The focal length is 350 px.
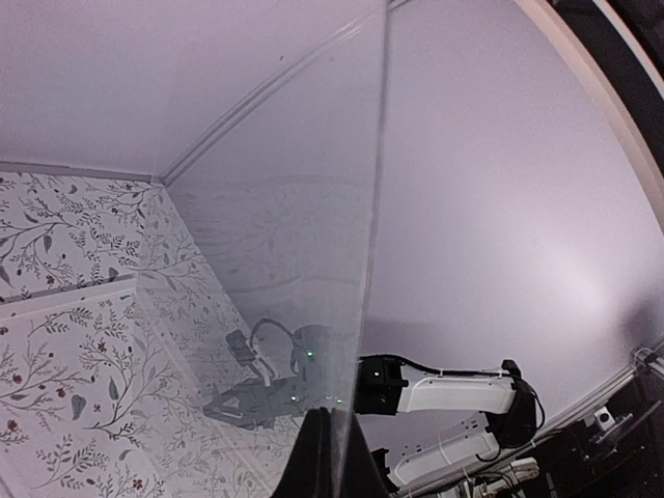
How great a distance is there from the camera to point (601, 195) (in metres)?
0.620

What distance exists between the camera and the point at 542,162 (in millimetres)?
646

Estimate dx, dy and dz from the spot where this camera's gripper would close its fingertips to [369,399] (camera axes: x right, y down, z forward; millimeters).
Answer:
(55, 160, 352)

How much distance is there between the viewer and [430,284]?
2.353 feet

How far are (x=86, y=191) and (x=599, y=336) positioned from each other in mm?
1103

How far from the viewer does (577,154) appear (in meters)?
0.626

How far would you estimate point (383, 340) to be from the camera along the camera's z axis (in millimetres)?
746

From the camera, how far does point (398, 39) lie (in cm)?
68.4

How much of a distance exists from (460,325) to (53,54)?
85.0 centimetres

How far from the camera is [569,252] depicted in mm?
647

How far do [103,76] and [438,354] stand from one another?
0.811 m

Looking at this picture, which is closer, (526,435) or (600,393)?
(526,435)

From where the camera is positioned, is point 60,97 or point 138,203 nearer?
point 60,97

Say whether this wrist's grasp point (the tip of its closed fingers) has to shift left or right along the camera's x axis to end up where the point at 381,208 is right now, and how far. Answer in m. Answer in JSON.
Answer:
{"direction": "right", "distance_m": 0.108}

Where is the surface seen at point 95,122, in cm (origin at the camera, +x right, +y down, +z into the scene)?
(-38.0, -19.7, 46.9)

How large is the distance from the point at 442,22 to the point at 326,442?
2.745 feet

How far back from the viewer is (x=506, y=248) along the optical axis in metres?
0.678

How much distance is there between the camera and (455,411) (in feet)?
2.418

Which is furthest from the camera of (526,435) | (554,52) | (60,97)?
(554,52)

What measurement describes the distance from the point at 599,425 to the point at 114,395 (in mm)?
999

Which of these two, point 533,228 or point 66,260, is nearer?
point 66,260

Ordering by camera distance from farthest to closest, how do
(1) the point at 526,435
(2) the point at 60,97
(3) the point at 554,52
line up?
(3) the point at 554,52 → (1) the point at 526,435 → (2) the point at 60,97

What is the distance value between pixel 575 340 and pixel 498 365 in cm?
19.6

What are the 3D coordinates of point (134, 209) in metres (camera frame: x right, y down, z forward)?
(-0.377, -0.067, 0.613)

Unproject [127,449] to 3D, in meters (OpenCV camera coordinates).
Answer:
(-0.242, 0.246, 0.326)

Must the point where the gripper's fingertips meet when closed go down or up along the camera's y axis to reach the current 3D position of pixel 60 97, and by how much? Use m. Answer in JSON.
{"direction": "up", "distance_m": 0.258}

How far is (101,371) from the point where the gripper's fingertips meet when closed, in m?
0.410
